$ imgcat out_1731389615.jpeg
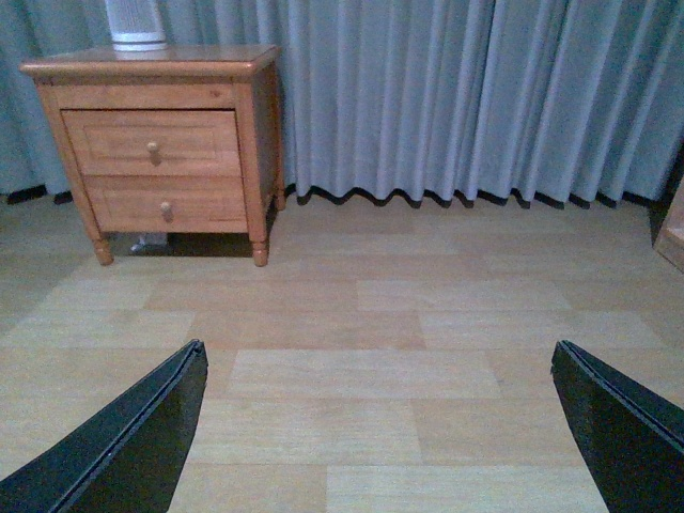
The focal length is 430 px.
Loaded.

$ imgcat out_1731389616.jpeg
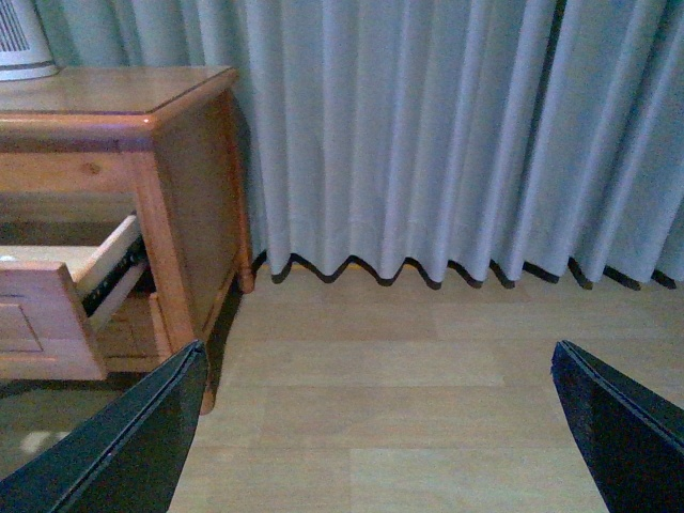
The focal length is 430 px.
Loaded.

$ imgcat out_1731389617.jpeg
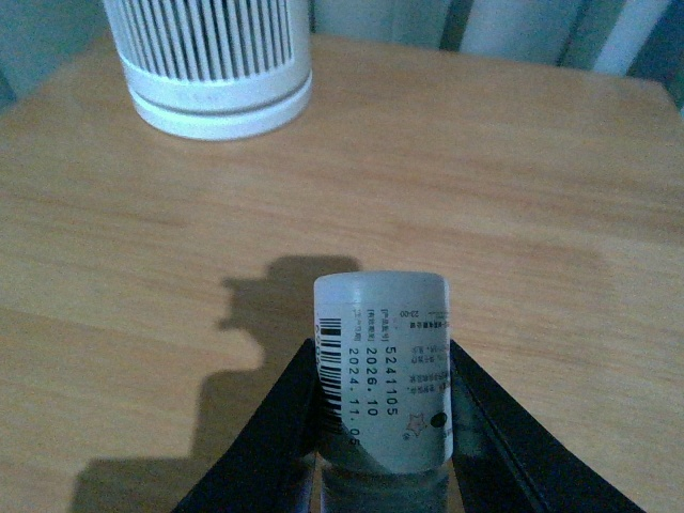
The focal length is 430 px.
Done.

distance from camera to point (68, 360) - 165mm.
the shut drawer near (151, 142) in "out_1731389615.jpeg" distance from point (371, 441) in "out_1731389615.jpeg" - 760mm.
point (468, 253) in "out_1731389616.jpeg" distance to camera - 1062mm.
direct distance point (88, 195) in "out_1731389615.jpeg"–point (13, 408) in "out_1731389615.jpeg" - 482mm.
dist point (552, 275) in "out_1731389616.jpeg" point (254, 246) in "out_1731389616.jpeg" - 771mm.
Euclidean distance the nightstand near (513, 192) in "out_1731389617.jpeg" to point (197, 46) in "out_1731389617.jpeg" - 192mm.
